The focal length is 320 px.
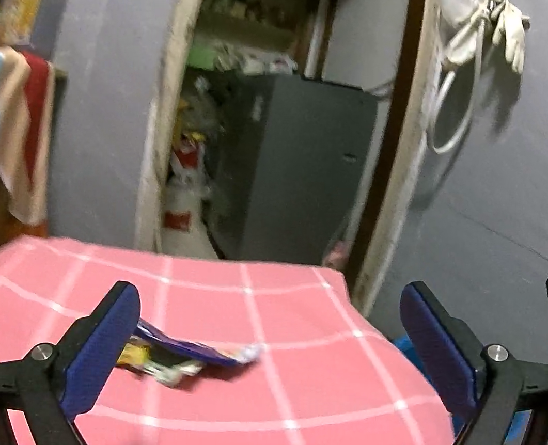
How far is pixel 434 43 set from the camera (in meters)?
0.76

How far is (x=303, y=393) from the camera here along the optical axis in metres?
0.25

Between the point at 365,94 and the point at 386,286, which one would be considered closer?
the point at 386,286

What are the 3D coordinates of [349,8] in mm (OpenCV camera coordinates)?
(441, -1195, 1455)

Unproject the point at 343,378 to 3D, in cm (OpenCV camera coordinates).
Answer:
(6.6, 15.0, 27.2)

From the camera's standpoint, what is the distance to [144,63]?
0.56 metres

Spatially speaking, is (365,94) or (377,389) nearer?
(377,389)

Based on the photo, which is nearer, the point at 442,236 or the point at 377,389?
the point at 377,389

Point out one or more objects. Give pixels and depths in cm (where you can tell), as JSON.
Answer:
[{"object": "bucket", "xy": [407, 350]}, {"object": "pink checked cloth", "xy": [214, 425], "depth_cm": 20.0}]

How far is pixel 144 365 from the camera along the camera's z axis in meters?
0.22

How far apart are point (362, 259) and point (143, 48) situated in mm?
910

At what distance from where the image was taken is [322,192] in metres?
1.26

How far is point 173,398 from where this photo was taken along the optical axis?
8.53 inches

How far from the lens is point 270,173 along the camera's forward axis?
44.98 inches

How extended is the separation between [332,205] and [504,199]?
0.72 meters

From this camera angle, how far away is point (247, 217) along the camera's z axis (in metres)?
1.18

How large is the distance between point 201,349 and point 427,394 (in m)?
0.23

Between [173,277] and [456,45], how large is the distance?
866 mm
